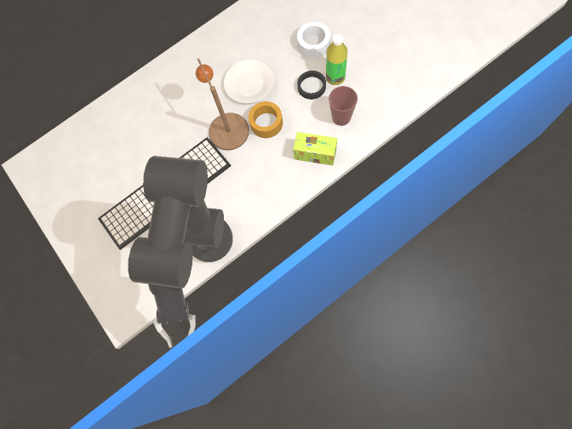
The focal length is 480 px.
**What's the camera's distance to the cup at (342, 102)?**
about 153 cm

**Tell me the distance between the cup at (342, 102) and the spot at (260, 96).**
about 27 cm

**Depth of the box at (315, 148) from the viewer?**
about 145 cm

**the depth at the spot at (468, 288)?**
about 199 cm

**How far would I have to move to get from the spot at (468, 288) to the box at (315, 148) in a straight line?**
about 100 cm

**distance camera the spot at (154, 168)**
about 105 cm

